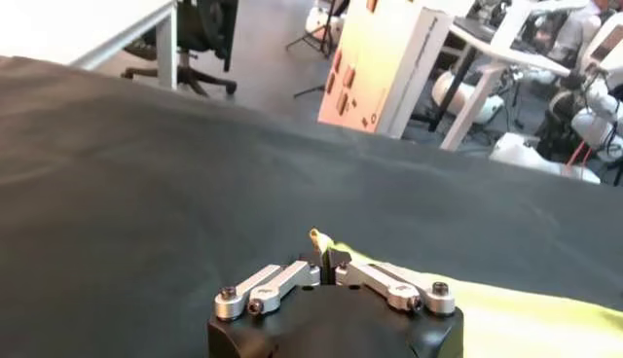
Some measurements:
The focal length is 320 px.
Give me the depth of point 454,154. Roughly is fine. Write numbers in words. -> forty-three centimetres
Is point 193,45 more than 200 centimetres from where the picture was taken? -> no
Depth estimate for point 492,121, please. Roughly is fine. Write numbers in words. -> two hundred eighty-four centimetres
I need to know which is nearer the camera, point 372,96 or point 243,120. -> point 243,120
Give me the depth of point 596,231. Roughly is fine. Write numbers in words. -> thirty-eight centimetres
